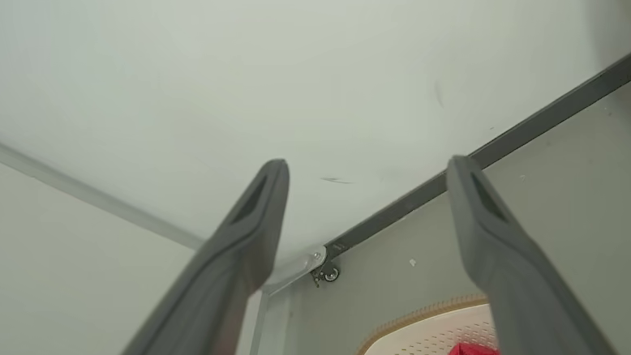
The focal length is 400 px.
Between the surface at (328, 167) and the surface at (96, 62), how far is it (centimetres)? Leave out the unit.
40

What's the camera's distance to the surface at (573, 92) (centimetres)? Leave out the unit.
59

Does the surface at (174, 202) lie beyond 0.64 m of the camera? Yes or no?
Yes

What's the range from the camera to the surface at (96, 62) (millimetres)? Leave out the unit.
613

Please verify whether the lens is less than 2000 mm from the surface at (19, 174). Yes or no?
Yes

